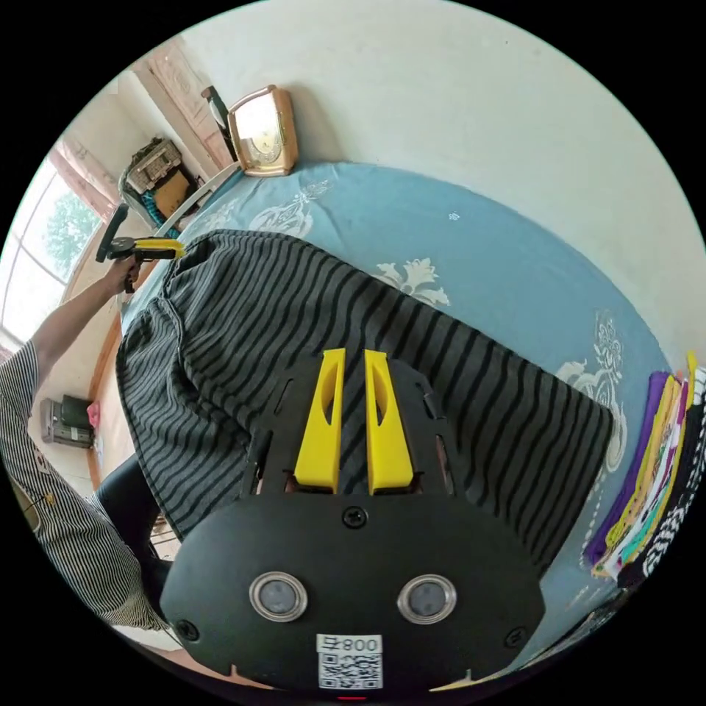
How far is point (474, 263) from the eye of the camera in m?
0.30

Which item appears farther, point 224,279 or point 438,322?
point 224,279

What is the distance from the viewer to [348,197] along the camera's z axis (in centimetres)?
42.4

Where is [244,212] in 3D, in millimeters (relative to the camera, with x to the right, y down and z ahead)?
(-380, -498, 532)

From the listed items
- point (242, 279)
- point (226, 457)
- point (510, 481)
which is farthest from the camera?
point (242, 279)

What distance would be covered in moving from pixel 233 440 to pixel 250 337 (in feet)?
0.59

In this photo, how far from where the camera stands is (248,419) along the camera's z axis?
280 mm

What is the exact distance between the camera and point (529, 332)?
0.831 feet

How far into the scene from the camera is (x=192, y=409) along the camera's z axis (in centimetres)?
30.3

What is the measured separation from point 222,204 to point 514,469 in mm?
1186

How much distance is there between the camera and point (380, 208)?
1.273 feet

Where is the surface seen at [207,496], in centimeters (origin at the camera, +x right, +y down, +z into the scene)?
(-26.8, 24.3, 26.2)

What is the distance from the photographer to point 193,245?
1.446ft

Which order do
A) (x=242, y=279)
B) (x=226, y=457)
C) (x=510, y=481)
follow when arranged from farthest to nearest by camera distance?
(x=242, y=279) → (x=226, y=457) → (x=510, y=481)

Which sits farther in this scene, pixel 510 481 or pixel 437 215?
pixel 437 215

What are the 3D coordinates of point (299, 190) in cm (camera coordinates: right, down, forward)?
(-17.4, -51.8, 49.1)

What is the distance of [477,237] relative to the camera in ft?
1.04

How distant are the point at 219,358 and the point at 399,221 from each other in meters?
0.44

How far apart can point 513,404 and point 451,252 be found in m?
0.27

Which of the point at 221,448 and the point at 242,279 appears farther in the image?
the point at 242,279

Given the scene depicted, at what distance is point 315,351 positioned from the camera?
0.995 feet

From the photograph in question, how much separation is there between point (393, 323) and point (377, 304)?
0.120 feet

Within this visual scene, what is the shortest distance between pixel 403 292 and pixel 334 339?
0.441 feet
